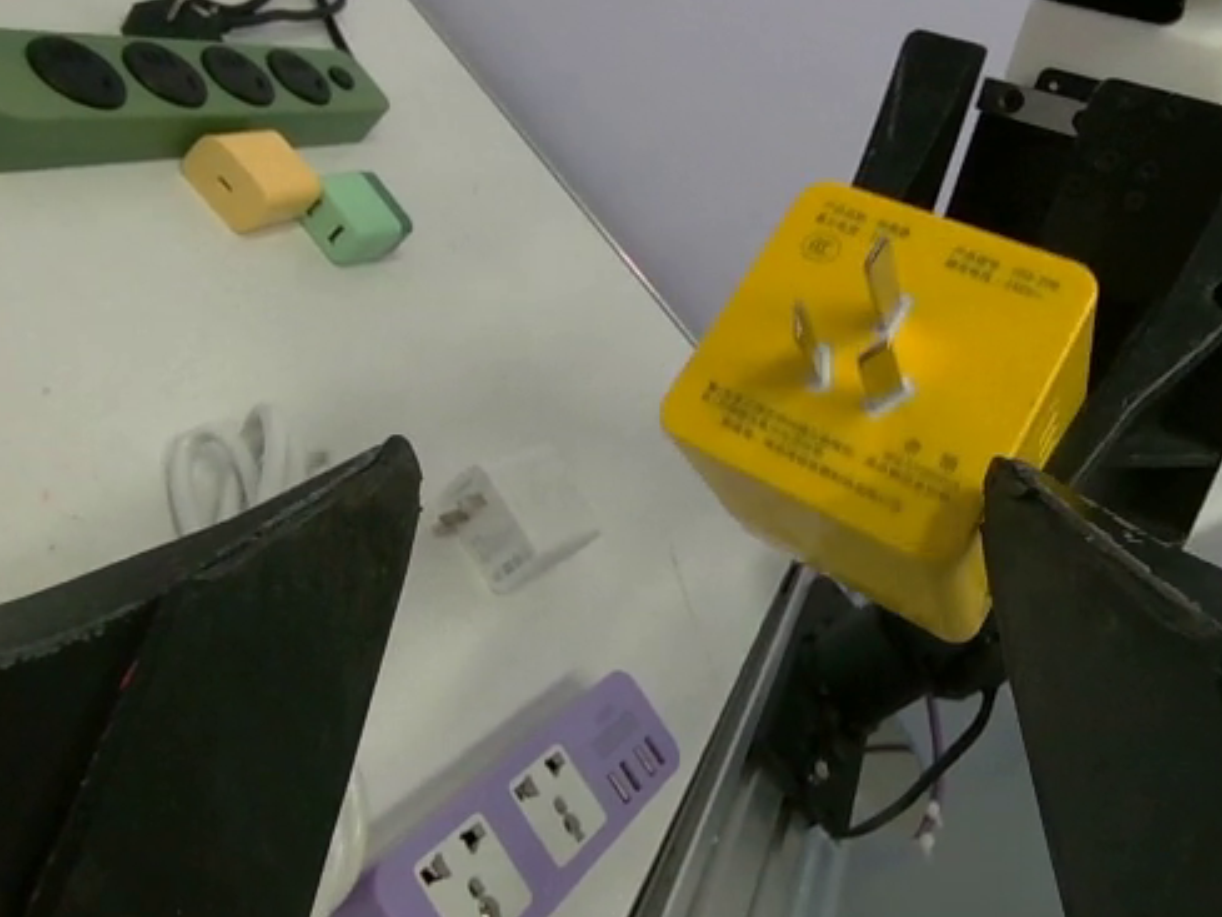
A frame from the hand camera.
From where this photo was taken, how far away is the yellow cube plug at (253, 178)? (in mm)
436
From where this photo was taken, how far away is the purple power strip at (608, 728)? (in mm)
392
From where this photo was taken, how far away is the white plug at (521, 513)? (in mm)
431
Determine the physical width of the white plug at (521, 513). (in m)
0.062
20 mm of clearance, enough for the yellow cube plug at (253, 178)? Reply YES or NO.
NO
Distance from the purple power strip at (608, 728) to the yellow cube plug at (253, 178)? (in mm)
286
